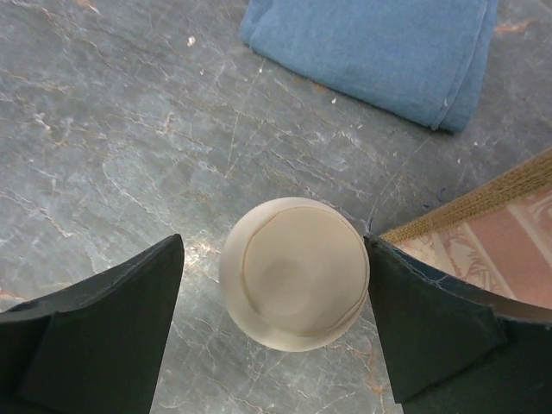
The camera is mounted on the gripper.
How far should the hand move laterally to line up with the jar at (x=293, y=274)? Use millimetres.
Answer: Right 8 millimeters
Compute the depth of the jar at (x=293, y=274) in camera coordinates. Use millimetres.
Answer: 120 millimeters
